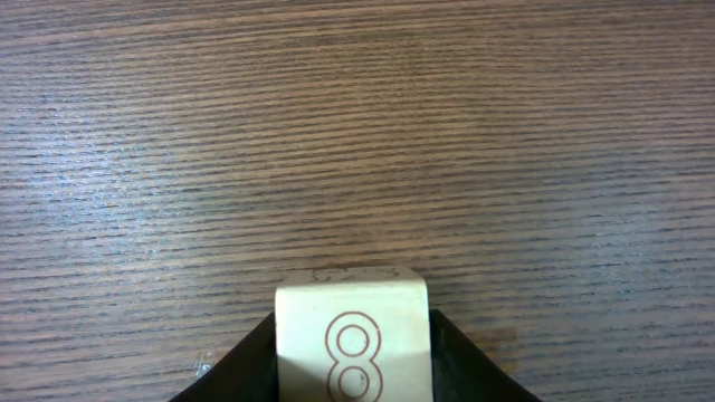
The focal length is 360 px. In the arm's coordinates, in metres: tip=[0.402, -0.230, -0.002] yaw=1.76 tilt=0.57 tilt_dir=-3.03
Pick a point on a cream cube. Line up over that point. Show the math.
Cream cube: pixel (352, 334)
Going straight down, the gripper lands at: (354, 330)
Error right in the image ≈ -0.001 m
Error up in the image ≈ 0.004 m
Image right, in the arm's axes = (cos(yaw), sin(yaw)) = (cos(1.76), sin(1.76)) = (-0.188, 0.982)
Image up, in the arm's axes = (-sin(yaw), cos(yaw)) = (-0.982, -0.188)
Move = error right * image right + error up * image up = -0.001 * (-0.188, 0.982) + 0.004 * (-0.982, -0.188) = (-0.004, -0.002) m
Target = tip + move = (0.402, -0.230) + (-0.004, -0.002) = (0.398, -0.232) m
Length of the move = sqrt((-0.004)^2 + (-0.002)^2) = 0.004 m
Lined up before the move (within 0.02 m)? 0.004 < 0.02, so yes
